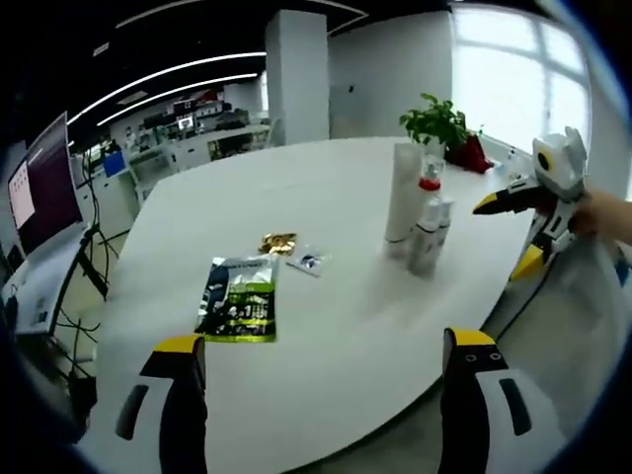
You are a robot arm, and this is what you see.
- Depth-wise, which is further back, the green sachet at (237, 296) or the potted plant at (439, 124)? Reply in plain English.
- The potted plant is the more distant one.
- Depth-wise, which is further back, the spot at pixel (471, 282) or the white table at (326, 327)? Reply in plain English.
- The spot at pixel (471, 282) is the more distant one.
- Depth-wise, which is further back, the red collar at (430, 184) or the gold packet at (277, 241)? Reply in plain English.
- The gold packet is the more distant one.
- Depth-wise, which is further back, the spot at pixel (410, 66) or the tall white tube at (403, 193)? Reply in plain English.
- The spot at pixel (410, 66) is the more distant one.
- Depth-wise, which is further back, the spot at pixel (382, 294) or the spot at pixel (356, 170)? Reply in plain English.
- The spot at pixel (356, 170) is the more distant one.
